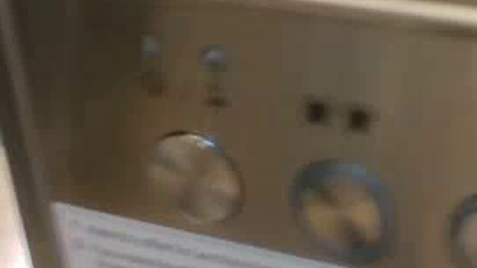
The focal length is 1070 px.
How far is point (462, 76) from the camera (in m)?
0.167
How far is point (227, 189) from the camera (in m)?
0.198
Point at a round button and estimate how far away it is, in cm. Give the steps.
Pixel: (192, 171)
Edge pixels: (163, 140), (230, 215)
Apparent span = √((230 − 163)² + (215 − 140)²) = 101 px
Real span ≈ 1.9 cm
Distance from the camera = focal length × real span ÷ apparent span = 1070 × 1.9 ÷ 101 = 20.1 cm
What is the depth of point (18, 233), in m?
0.669
